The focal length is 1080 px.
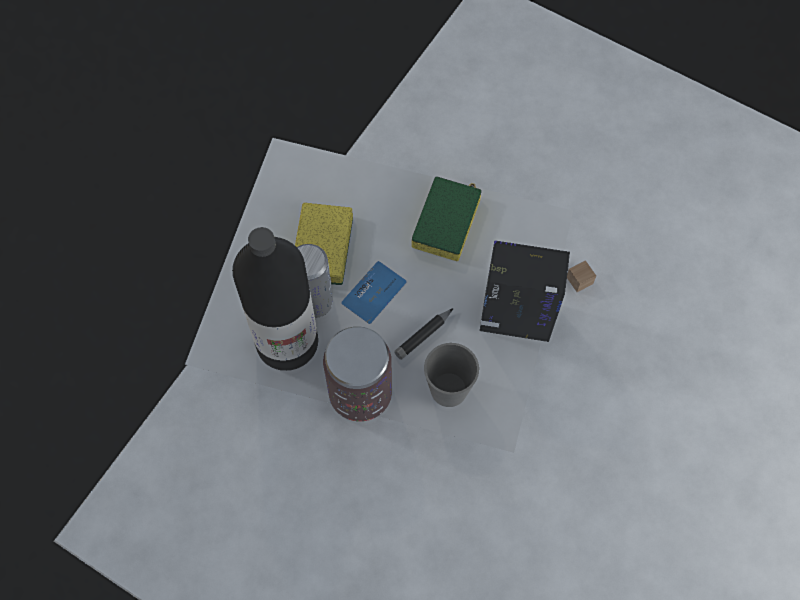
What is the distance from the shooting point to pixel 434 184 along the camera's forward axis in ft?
5.205

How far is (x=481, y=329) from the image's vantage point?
1.515 meters

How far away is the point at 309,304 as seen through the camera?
1.377 metres

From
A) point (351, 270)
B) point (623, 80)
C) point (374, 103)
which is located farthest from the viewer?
point (374, 103)

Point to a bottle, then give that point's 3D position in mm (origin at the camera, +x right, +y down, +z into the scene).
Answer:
[276, 300], at (-147, 1, 1286)

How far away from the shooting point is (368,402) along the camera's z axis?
1.395m

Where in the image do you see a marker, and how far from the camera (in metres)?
[422, 334], 1.503 metres

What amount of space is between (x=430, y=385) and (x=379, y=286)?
0.677ft

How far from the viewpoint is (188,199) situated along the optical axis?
2.349 metres

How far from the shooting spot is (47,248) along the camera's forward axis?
7.546ft

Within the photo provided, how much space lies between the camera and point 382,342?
53.68 inches

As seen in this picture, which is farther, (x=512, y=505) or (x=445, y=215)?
(x=445, y=215)

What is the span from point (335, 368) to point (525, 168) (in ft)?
1.584

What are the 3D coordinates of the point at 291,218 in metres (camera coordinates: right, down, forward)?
(-0.160, -0.120, 1.596)

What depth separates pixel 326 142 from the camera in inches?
94.84

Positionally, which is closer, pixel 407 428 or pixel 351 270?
pixel 407 428

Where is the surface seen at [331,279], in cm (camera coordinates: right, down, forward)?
(-9.7, -2.9, 153.6)

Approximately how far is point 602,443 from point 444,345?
254 millimetres

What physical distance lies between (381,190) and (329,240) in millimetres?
127
